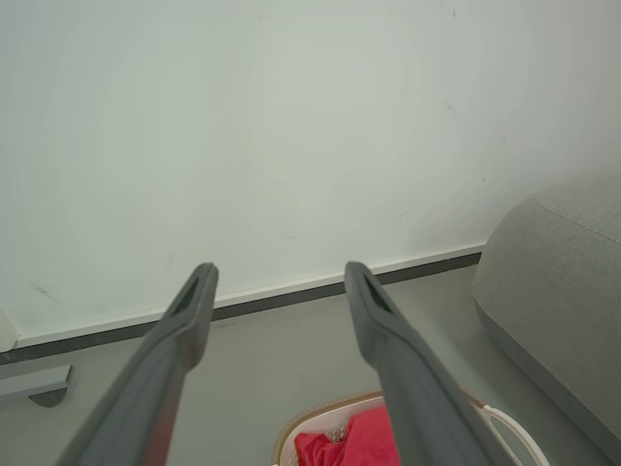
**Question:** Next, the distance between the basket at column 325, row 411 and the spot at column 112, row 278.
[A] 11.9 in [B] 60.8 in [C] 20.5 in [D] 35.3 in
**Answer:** C

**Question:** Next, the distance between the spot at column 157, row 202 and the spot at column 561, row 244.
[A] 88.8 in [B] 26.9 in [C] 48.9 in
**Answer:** B

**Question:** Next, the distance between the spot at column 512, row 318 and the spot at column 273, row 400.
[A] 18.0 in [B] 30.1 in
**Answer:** A

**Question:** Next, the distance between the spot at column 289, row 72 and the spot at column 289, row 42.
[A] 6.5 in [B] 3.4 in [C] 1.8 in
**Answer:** C

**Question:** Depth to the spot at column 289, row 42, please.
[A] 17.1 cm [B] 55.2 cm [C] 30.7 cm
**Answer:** B

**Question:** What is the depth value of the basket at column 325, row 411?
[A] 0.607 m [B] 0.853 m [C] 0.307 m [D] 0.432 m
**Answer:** D

